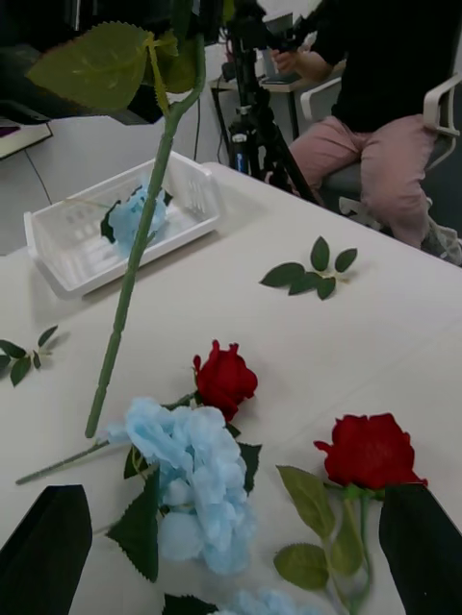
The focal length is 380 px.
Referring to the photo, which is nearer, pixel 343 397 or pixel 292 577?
pixel 292 577

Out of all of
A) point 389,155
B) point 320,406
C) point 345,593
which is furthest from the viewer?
point 389,155

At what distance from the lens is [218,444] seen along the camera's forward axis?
1.143 ft

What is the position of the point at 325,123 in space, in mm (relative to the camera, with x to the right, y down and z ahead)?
(395, -737, 1490)

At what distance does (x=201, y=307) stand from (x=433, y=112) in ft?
3.829

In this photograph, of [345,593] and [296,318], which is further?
[296,318]

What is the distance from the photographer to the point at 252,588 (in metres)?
0.314

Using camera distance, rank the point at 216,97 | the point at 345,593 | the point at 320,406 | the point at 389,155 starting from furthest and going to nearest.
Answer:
the point at 216,97
the point at 389,155
the point at 320,406
the point at 345,593

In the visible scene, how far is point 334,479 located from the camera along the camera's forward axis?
1.088 ft

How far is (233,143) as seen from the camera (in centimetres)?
115.9

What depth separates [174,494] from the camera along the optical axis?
327 millimetres

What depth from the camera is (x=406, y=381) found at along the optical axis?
16.47 inches

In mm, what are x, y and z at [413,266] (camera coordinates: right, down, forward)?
(276, -62, 555)

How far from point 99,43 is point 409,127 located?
141.0 centimetres

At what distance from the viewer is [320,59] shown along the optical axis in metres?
1.275

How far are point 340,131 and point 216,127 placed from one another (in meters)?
1.298

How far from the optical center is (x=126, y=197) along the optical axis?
2.971 feet

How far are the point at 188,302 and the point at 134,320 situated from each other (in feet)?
0.316

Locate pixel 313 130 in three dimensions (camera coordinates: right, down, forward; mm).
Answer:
(348, -715, 1503)

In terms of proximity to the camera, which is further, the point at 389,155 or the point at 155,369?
the point at 389,155

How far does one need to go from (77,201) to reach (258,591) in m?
0.824

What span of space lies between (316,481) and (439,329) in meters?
0.256

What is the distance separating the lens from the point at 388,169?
127.6 cm
